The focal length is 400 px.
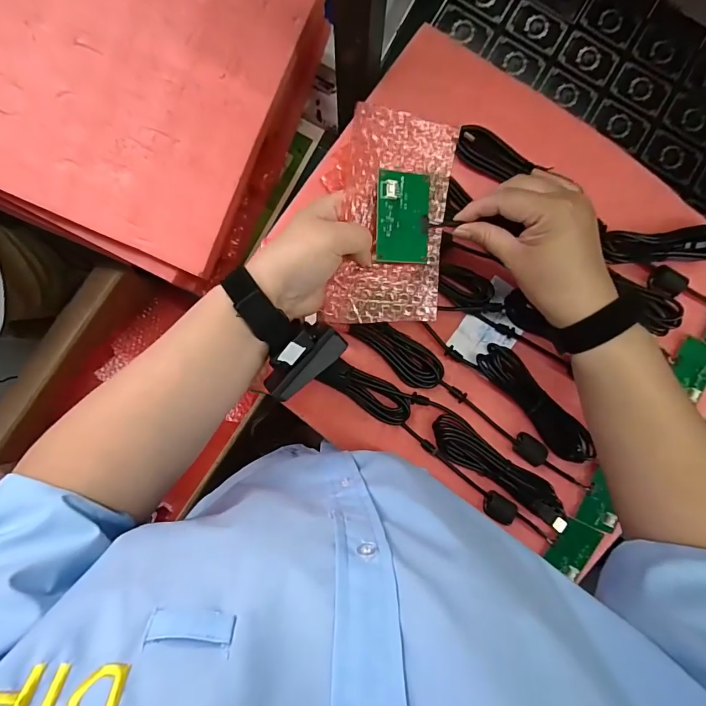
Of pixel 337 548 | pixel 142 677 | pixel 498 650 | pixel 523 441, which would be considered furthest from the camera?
pixel 523 441

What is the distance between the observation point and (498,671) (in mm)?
177

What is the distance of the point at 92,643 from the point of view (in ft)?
0.54

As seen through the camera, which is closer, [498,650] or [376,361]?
[498,650]

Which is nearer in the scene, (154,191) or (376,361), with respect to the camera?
(376,361)

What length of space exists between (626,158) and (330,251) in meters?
0.38

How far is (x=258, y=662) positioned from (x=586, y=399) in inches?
11.67

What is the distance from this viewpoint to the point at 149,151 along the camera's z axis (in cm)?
48.0

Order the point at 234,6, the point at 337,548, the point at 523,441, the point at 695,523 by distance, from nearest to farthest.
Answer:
the point at 337,548 → the point at 695,523 → the point at 523,441 → the point at 234,6

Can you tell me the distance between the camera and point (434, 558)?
0.727 ft

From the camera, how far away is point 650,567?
10.58 inches

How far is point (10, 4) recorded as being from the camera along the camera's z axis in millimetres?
457

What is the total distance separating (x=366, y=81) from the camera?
0.44 m

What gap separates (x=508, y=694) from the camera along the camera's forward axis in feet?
0.56

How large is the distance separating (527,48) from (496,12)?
0.07m

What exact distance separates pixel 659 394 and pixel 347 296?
23.9cm

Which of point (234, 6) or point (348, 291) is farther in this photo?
point (234, 6)

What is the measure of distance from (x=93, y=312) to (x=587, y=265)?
706 millimetres

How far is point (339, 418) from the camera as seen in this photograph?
44.5 centimetres

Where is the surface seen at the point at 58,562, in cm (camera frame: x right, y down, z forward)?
(-15.8, 11.3, 21.8)

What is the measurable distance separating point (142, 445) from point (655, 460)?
14.32 inches

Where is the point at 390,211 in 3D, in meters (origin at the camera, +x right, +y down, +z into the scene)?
(0.030, -0.113, 0.321)

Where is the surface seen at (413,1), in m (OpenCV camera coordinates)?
(0.095, -0.551, 0.634)
